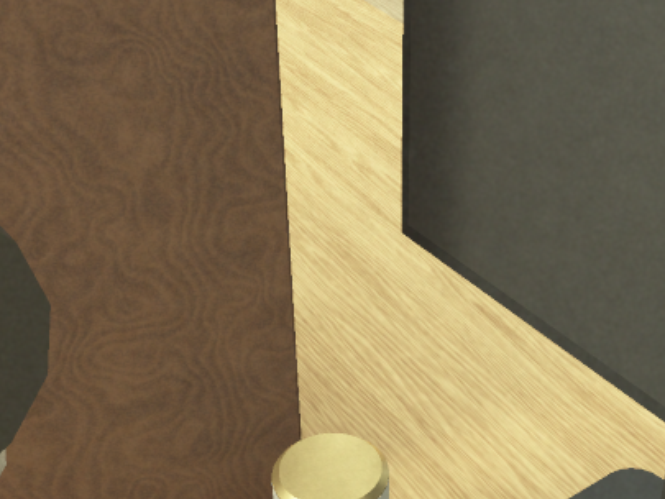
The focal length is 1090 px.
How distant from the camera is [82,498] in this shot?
704 millimetres

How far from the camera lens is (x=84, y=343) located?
0.65m

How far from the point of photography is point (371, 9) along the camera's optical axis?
1.56 m

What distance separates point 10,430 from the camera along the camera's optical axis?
28.4 centimetres

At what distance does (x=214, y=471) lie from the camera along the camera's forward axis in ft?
2.38

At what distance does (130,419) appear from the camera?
2.242 ft

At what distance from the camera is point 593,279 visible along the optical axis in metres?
0.61

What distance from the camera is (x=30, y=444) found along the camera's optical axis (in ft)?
2.20

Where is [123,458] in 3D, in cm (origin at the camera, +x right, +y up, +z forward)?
(-12.9, -13.1, 69.8)

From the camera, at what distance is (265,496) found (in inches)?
29.61

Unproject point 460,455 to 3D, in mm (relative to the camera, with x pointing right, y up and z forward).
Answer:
(94, -151, 795)
